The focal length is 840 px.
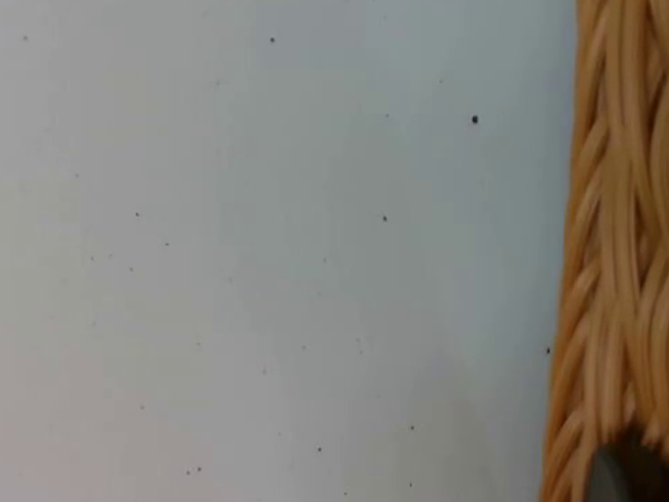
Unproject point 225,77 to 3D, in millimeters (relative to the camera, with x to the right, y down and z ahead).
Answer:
(-27, -42, 208)

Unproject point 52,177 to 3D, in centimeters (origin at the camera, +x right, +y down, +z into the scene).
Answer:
(-6.2, -1.6, 18.8)

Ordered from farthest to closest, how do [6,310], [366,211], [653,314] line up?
[366,211] → [6,310] → [653,314]

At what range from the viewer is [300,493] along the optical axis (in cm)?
20.8

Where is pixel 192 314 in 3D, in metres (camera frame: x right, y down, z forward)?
(-0.033, 0.015, 0.200)

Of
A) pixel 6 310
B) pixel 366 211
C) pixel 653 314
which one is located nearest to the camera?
pixel 653 314

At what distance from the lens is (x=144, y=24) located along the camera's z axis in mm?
201

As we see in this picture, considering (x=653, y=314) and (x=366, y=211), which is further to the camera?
(x=366, y=211)

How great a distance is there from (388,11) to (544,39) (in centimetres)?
5.4

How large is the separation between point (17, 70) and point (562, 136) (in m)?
0.153

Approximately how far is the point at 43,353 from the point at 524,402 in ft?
0.428

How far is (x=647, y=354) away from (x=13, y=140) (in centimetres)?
13.6

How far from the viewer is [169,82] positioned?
202 millimetres

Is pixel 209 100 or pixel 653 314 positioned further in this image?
pixel 209 100

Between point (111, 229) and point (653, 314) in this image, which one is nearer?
point (653, 314)

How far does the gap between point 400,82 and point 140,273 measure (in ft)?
0.290

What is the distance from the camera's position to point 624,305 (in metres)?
0.149

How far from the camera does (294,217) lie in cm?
21.3

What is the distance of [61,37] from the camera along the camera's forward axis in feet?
0.630

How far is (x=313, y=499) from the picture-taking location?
209 mm

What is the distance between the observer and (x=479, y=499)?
22.9cm

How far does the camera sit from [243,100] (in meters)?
0.210
